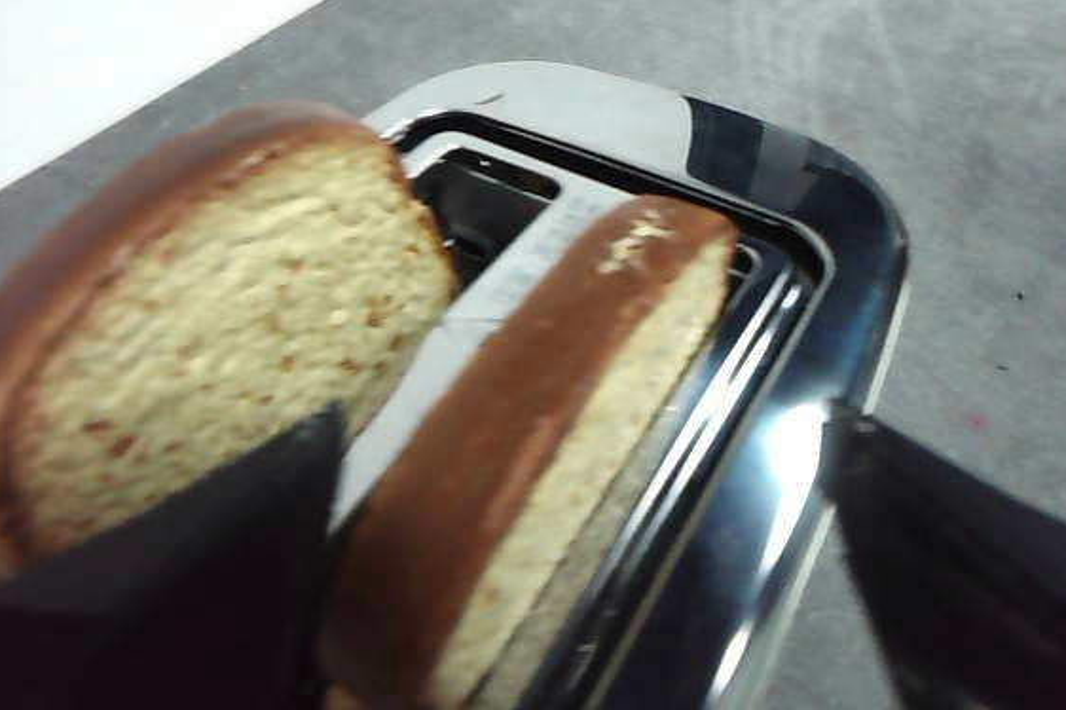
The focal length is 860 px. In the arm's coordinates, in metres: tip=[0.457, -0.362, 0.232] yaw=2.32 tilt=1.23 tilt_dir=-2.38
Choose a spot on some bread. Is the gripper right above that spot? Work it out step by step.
Bread: pixel (465, 528)
Going straight down, the gripper lands at: (582, 429)
Gap right in the picture ≈ -0.015 m
Gap up in the picture ≈ -0.022 m
Picture right, in the arm's axes = (cos(yaw), sin(yaw)) = (cos(2.32), sin(2.32)) = (-0.681, 0.732)
Picture up, in the arm's axes = (-sin(yaw), cos(yaw)) = (-0.732, -0.681)
Move = gap right × picture right + gap up × picture up = -0.015 × (-0.681, 0.732) + (-0.022) × (-0.732, -0.681) = (0.026, 0.004) m
New position = tip + move = (0.457, -0.362) + (0.026, 0.004) = (0.483, -0.358) m
Length of the move = √(0.026² + 0.004²) = 0.026 m
Lined up (within 0.02 m)? 0.026 ≥ 0.02, so no
